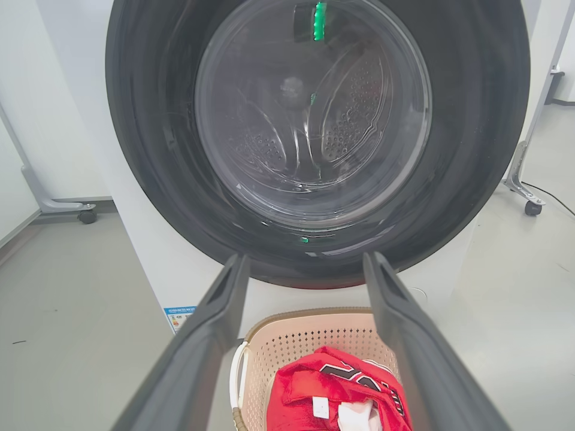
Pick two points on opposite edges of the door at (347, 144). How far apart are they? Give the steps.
Real size ≈ 46.3 cm
Endpoints: (120, 144), (516, 144)
Size in pixels = 516 - 120 = 396 px
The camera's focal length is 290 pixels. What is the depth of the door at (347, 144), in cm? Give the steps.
Depth = focal length · real size / size in pixels = 290 · 46.3 / 396 = 33.9 cm
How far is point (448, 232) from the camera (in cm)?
39.0
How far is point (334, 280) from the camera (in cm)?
44.8
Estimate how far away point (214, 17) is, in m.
0.321
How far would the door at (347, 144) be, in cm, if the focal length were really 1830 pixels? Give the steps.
Depth = focal length · real size / size in pixels = 1830 · 46.3 / 396 = 214.0 cm
